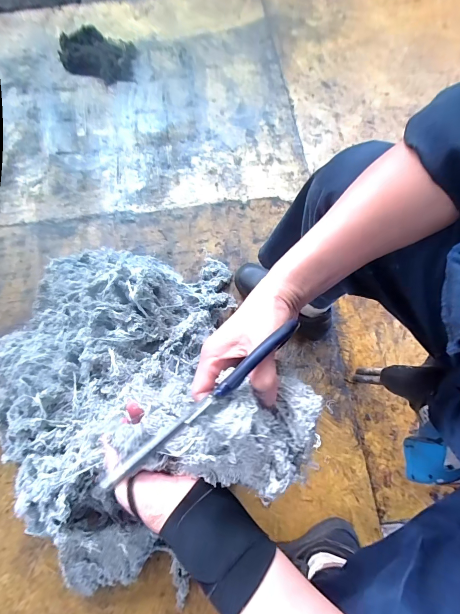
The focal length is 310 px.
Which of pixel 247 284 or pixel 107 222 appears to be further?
pixel 107 222

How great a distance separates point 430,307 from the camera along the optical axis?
376mm

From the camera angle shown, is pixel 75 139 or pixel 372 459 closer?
pixel 372 459

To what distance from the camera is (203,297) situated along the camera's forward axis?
0.74 m

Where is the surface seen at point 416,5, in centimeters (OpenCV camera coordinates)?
(63.2, -102.4, 106.0)

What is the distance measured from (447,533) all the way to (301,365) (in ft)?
1.39

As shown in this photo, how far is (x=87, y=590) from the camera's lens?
23.12 inches

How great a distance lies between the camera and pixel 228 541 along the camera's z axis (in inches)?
9.86

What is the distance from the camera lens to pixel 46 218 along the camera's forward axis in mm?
910

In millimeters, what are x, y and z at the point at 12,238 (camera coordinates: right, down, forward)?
(-604, -189, 871)

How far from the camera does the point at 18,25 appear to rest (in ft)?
3.98

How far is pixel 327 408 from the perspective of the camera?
718 millimetres

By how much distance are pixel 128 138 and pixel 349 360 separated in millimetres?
941

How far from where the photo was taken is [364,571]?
35.1cm

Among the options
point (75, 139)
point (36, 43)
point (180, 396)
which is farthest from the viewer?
point (36, 43)

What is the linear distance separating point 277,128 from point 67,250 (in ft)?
2.39

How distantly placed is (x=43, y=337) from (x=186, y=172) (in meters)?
0.61

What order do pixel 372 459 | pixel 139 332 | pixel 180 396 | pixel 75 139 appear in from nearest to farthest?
pixel 180 396 < pixel 139 332 < pixel 372 459 < pixel 75 139

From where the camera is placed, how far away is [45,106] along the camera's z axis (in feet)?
3.50

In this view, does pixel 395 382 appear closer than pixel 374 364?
Yes

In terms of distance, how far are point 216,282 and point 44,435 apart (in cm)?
47.8

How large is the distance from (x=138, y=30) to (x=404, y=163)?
1.41m

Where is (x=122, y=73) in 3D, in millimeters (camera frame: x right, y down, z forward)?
(-376, -816, 1093)
